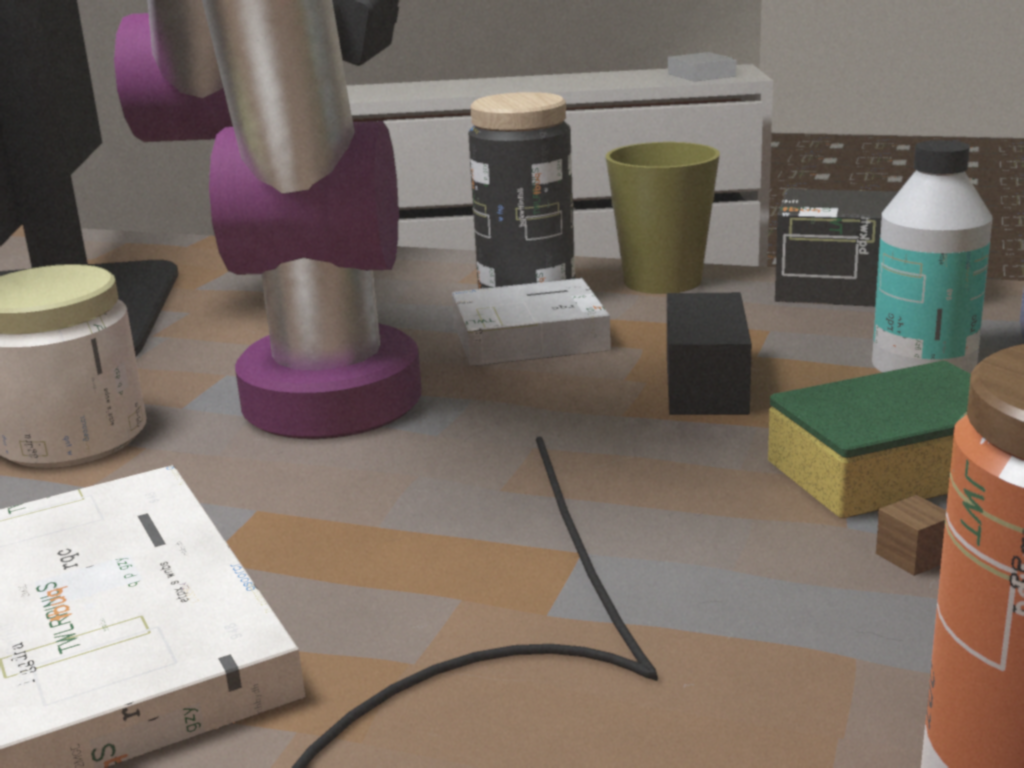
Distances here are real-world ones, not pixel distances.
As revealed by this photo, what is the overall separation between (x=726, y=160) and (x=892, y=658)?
4.751 ft

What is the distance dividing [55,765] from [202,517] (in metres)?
0.156

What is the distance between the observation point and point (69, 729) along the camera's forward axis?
0.448 m

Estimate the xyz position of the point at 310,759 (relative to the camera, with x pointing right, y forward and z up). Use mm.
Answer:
(-74, 456, -137)

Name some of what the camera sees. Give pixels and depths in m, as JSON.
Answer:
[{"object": "cube", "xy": [911, 534], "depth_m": 0.548}]

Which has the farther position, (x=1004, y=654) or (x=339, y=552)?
(x=339, y=552)

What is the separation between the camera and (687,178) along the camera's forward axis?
87.3cm

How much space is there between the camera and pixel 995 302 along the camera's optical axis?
866mm

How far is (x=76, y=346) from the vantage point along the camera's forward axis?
2.205 feet

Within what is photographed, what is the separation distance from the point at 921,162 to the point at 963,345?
0.366 ft

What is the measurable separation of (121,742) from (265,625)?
0.070 meters

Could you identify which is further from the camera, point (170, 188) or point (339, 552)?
point (170, 188)

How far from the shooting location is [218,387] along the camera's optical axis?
2.604ft

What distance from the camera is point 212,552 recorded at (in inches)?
21.83

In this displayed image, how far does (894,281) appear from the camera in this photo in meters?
0.736

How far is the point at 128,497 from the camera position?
607mm

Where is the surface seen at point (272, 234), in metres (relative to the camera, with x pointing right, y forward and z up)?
(-0.131, 0.679, 0.081)
